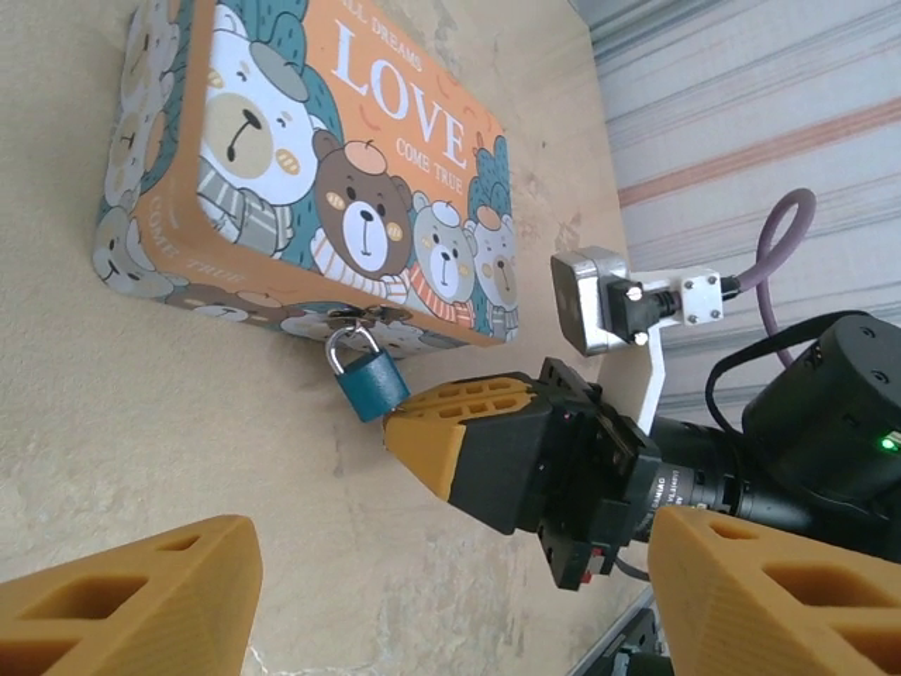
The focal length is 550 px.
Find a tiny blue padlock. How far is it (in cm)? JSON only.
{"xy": [373, 386], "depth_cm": 23.1}
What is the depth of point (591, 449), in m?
0.23
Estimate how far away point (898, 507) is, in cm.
21.6
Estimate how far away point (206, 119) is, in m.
0.15
